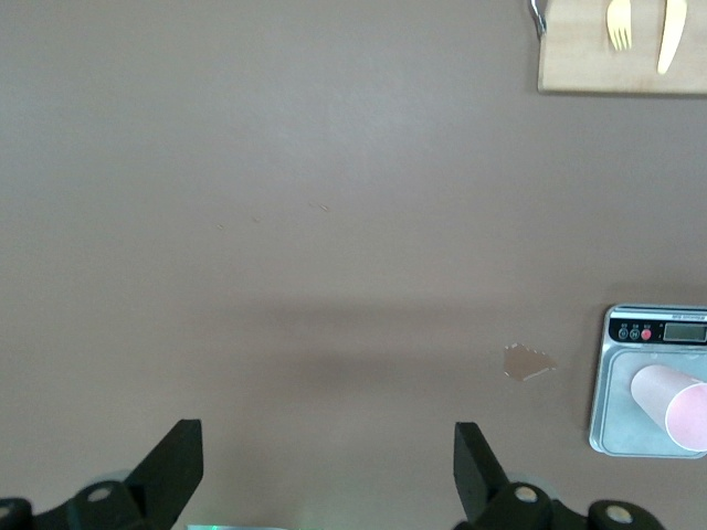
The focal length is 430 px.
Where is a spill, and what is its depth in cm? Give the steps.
Pixel: (524, 363)
Edges: (522, 381), (533, 350)
Apparent span = sqrt((533 - 522)**2 + (381 - 350)**2) = 33 px
True span ~ 4.5 cm
Distance from the camera = focal length * true span / apparent span = 430 * 4.5 / 33 = 58.6 cm
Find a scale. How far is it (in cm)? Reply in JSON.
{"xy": [644, 336], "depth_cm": 53.6}
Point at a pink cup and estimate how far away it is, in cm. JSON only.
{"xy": [671, 396], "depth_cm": 45.1}
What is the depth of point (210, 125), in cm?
51.4
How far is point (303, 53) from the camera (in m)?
0.500
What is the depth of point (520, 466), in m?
0.591
